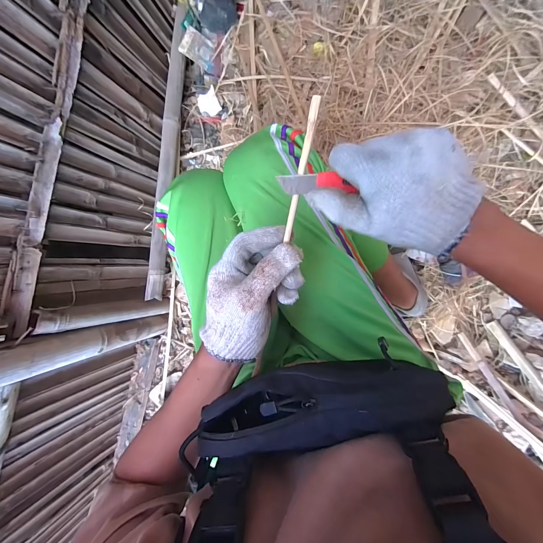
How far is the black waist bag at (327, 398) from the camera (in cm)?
26.5
